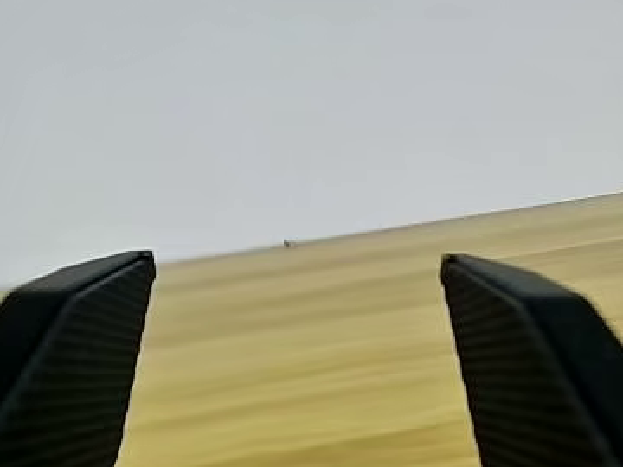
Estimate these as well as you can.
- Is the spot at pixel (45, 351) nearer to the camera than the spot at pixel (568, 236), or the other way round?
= spot at pixel (45, 351)
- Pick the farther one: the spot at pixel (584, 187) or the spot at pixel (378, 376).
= spot at pixel (584, 187)
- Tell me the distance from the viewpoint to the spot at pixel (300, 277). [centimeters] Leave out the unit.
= 66.7
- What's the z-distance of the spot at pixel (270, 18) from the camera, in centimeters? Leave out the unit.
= 75.0
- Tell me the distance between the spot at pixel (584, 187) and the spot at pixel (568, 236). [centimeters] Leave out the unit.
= 23.9
